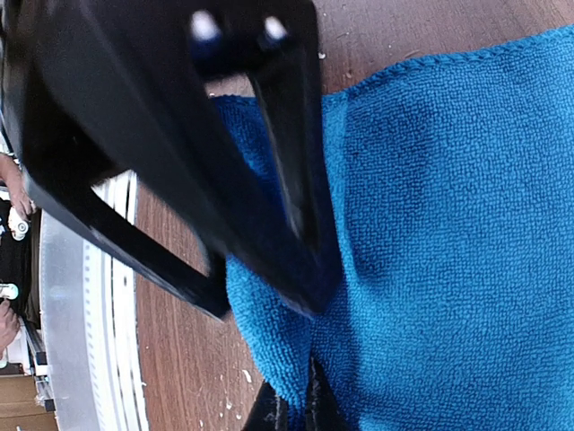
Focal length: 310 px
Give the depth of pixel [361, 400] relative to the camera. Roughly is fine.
Roughly 8 cm.
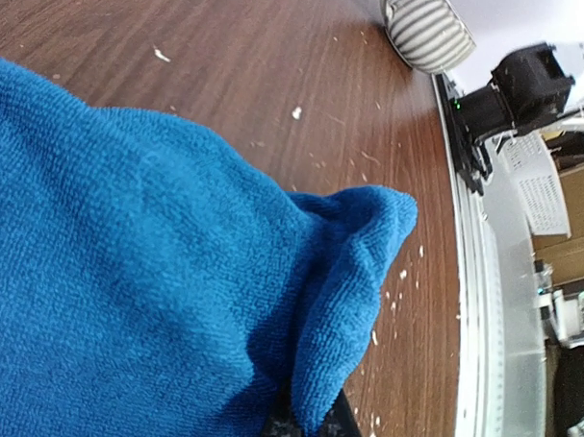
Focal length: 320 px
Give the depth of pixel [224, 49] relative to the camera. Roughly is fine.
Roughly 13 cm.
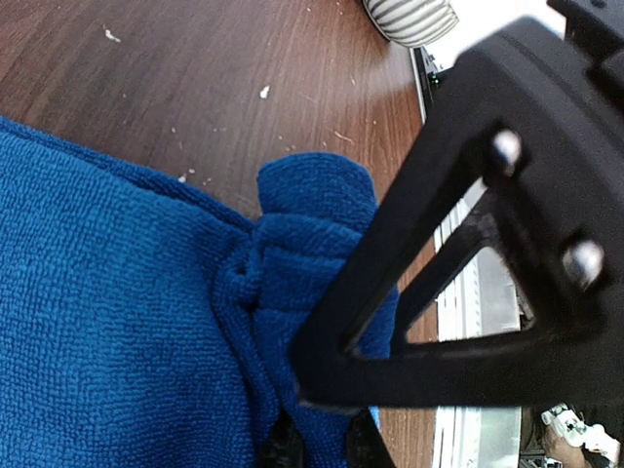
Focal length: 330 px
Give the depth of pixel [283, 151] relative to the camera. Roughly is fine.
Roughly 13 cm.
